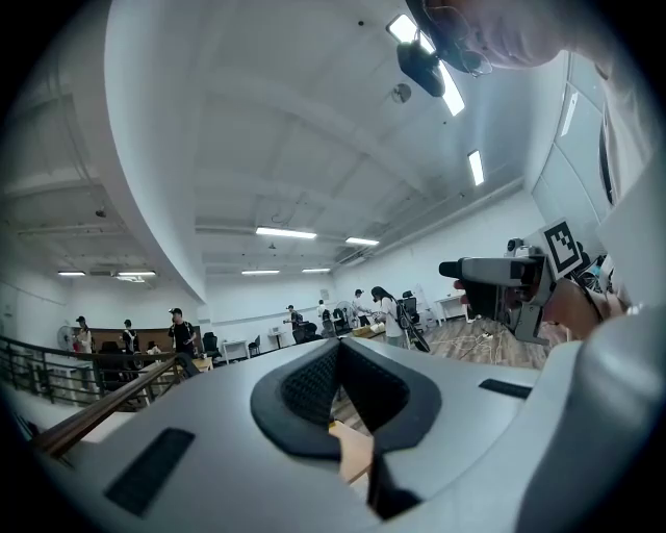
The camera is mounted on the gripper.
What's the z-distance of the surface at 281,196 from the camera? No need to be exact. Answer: 3.0 m
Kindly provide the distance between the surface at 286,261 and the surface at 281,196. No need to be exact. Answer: 3.2 m
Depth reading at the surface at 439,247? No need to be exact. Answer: 4.4 m
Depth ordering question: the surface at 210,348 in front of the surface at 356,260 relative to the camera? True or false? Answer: true
